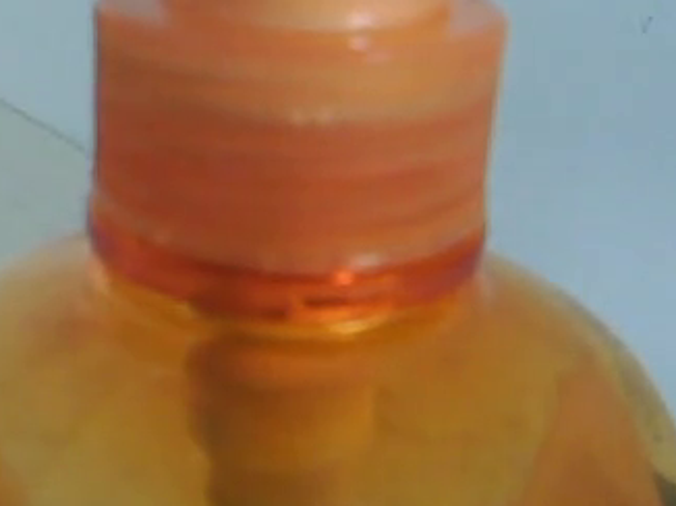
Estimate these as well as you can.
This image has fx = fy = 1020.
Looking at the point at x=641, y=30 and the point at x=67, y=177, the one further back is the point at x=67, y=177.
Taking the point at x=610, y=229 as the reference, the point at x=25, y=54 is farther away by 257 mm.
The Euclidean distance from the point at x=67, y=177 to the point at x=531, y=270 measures 295 mm.
